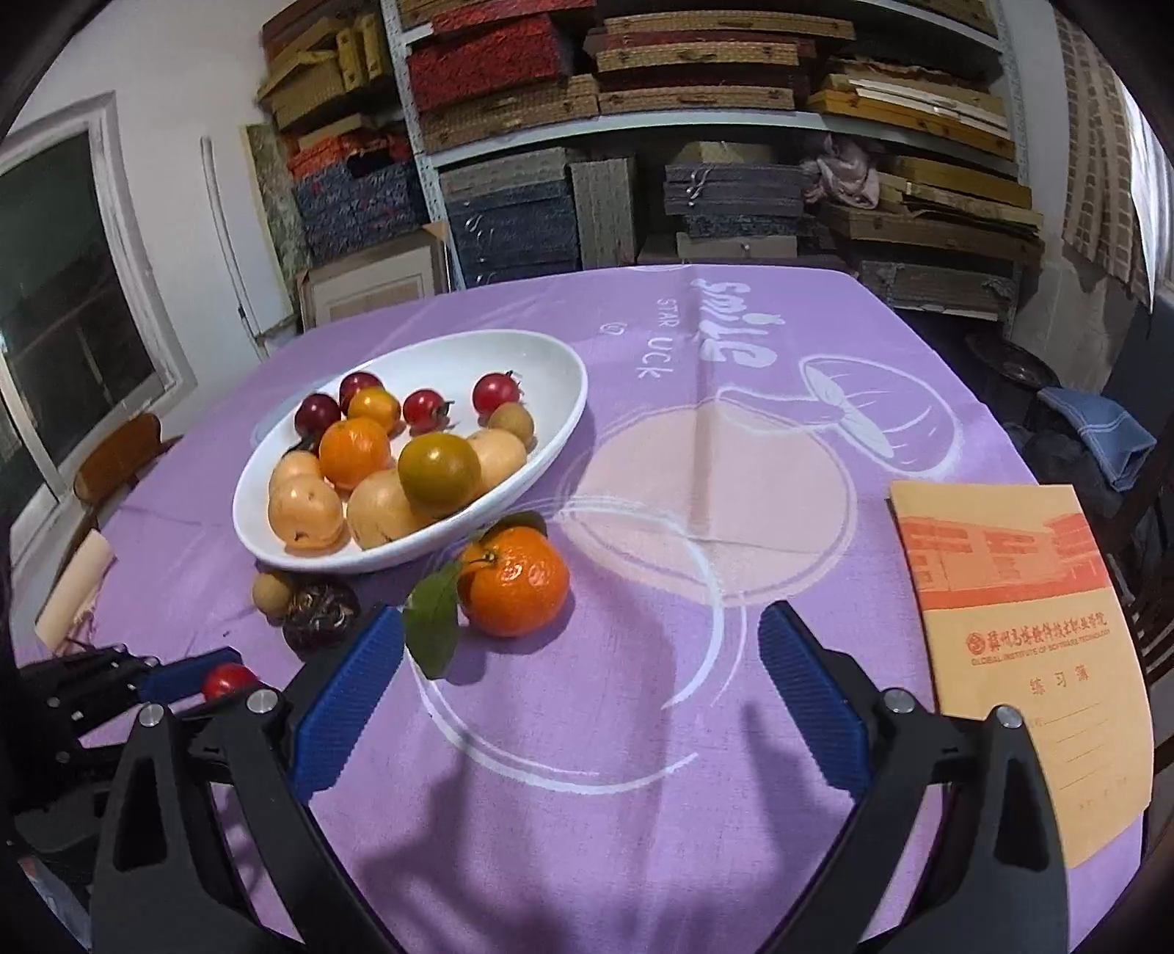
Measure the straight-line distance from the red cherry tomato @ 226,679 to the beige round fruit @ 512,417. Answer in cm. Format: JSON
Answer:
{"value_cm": 20.3}
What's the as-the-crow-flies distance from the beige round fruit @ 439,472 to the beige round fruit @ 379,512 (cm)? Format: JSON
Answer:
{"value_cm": 4.0}
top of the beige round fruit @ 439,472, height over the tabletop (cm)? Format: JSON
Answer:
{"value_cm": 6.3}
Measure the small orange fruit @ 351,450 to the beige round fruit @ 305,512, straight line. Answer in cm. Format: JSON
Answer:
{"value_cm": 5.2}
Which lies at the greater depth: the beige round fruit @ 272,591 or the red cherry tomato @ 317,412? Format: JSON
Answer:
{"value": "red cherry tomato"}
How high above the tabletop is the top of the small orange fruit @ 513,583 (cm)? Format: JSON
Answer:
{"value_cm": 4.0}
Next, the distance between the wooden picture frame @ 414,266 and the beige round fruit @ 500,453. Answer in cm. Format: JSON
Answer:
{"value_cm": 127.4}
